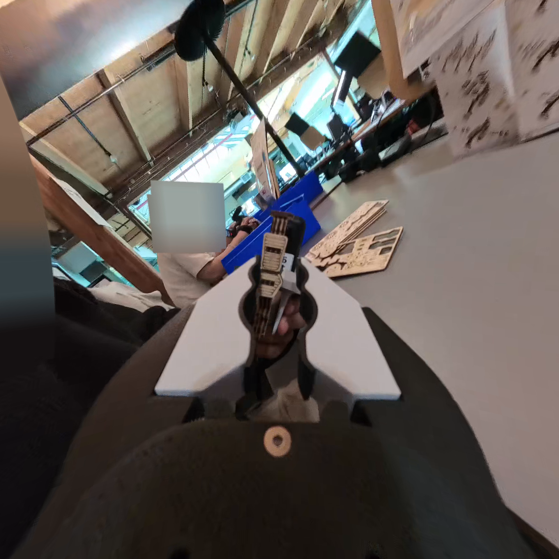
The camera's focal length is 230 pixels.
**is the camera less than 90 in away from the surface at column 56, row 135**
No.

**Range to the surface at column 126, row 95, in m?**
Depth: 3.641 m.

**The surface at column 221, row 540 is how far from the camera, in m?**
The surface at column 221, row 540 sits about 0.038 m away.

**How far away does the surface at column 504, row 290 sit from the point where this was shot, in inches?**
Looks like 7.1 in.

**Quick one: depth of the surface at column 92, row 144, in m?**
3.985 m, roughly.

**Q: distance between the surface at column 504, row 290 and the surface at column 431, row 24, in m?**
Roughly 0.437 m.

